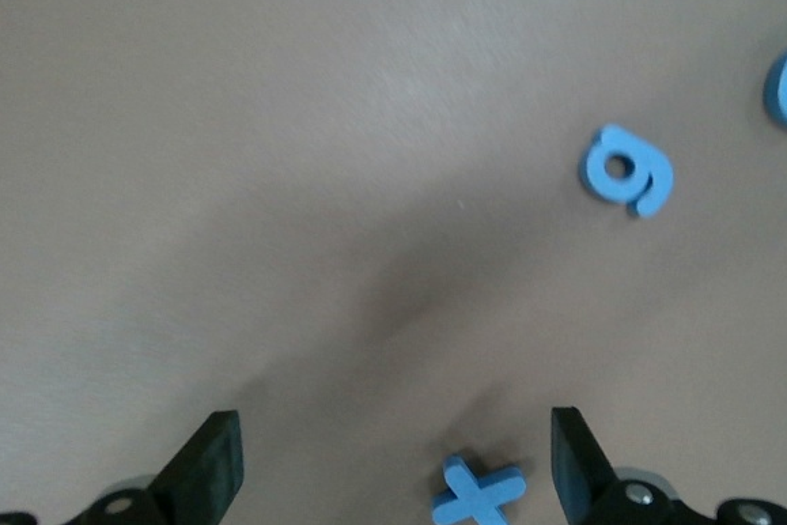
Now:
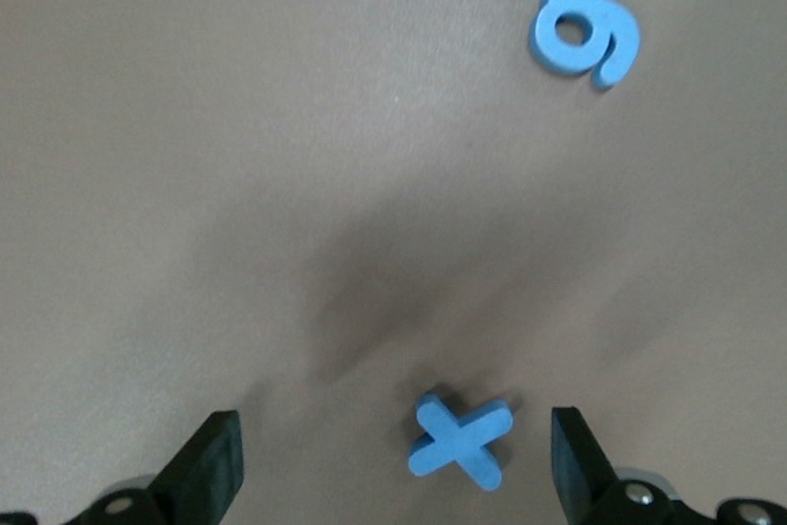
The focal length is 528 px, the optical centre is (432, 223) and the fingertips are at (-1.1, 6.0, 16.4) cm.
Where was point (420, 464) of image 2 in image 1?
[442, 516]
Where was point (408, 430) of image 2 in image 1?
[433, 485]
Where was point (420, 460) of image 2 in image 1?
[442, 513]
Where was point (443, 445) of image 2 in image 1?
[464, 502]
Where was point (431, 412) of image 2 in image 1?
[457, 473]
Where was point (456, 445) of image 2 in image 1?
[474, 503]
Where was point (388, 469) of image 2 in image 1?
[412, 517]
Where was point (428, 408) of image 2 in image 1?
[455, 470]
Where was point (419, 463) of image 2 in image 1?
[441, 515]
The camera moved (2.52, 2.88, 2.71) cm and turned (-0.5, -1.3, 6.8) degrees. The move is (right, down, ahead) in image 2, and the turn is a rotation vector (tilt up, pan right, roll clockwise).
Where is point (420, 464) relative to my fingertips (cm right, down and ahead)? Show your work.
Same point in image 1: (442, 516)
Lens distortion: small
With the camera's turn undone = (442, 516) rotated by (0.5, 1.3, -6.8) degrees = (488, 506)
Disparity in x = 488 - 420 = 68 px
Pixels from centre = 488 - 432 = 56 px
Depth = (focal length * move right - pixels from centre * move ahead) / disparity = (528 * 2.52 - 56 * 2.71) / 68 = (1330.56 - 151.76) / 68 = 1178.8 / 68 = 17.3 cm
Right of the camera = (x - centre x) * depth / focal length = (420 - 432) * 17.3 / 528 = -0.4 cm
Down from the camera = (y - centre y) * depth / focal length = (464 - 223) * 17.3 / 528 = 7.9 cm
From the fingertips = (right, down, depth) - fingertips = (-0.4, 7.9, 17.3) - (-1.1, 6.0, 16.4) = (0.7, 1.9, 0.9) cm
Between the fingers? no
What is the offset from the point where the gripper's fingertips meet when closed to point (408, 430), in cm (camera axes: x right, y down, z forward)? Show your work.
Same point in image 1: (433, 485)
Lens distortion: small
With the camera's turn undone = (433, 485) rotated by (0.5, 1.3, -6.8) degrees = (476, 477)
Disparity in x = 476 - 408 = 68 px
Pixels from centre = 476 - 432 = 44 px
Depth = (focal length * move right - pixels from centre * move ahead) / disparity = (528 * 2.52 - 44 * 2.71) / 68 = (1330.56 - 119.24) / 68 = 1211.32 / 68 = 17.8 cm
Right of the camera = (x - centre x) * depth / focal length = (408 - 432) * 17.8 / 528 = -0.8 cm
Down from the camera = (y - centre y) * depth / focal length = (430 - 223) * 17.8 / 528 = 7.0 cm
From the fingertips = (right, down, depth) - fingertips = (-0.8, 7.0, 17.8) - (-1.1, 6.0, 16.4) = (0.3, 1.0, 1.4) cm
Between the fingers? maybe
